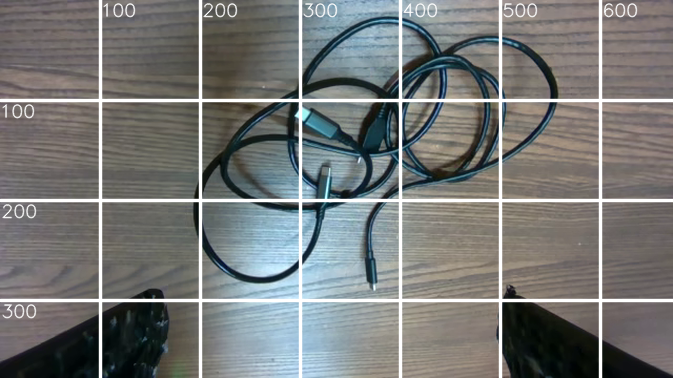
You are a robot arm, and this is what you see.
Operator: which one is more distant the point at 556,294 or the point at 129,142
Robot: point at 556,294
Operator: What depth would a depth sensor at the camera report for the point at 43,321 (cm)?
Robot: 31.6
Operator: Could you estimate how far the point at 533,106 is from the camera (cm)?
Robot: 27.7
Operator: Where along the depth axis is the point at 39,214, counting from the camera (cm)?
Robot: 26.9
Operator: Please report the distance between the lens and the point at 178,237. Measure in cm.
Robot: 29.2
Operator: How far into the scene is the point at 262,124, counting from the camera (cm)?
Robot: 25.8
